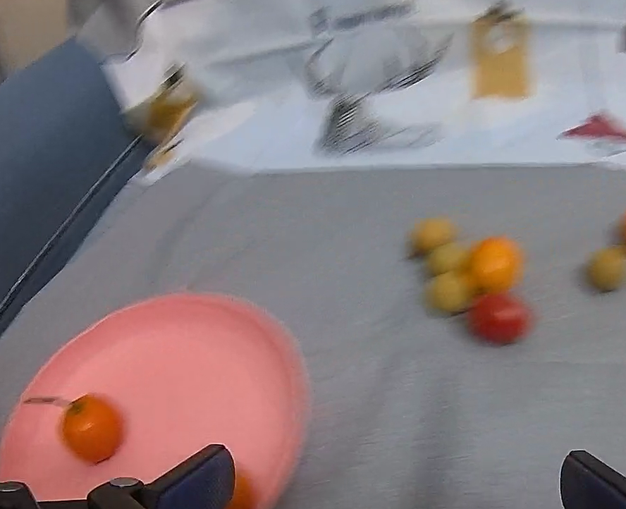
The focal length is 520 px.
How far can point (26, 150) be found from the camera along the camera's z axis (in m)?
0.431

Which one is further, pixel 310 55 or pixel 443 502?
pixel 310 55

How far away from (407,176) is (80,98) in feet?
1.142

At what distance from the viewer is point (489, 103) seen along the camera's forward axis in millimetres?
502

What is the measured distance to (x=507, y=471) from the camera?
0.717 ft

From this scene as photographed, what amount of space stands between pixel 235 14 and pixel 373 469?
527 mm

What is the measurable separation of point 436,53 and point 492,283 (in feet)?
1.083

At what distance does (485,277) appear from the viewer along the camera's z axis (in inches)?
12.02

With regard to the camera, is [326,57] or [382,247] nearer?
[382,247]

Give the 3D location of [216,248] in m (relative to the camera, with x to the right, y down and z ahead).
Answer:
(-0.077, -0.006, 0.420)

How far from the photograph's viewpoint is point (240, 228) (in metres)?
0.434

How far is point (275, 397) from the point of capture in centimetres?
27.8

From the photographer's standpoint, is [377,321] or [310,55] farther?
[310,55]

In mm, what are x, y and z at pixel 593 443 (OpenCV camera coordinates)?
(134, 90, 216)

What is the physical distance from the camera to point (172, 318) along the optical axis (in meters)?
0.342

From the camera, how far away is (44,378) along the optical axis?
0.316 metres

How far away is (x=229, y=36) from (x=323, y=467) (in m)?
0.512

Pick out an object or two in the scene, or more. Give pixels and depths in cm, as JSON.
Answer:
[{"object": "plate", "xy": [178, 351], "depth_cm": 32.7}]
